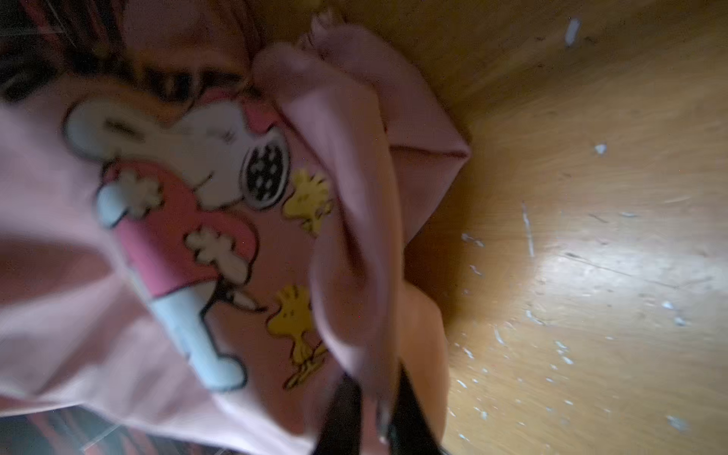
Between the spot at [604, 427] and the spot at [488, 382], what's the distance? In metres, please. 0.078 m
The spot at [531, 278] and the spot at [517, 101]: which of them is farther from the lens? the spot at [531, 278]
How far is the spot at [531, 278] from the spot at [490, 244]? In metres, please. 0.030 m
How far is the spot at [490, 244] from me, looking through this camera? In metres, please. 0.168 m
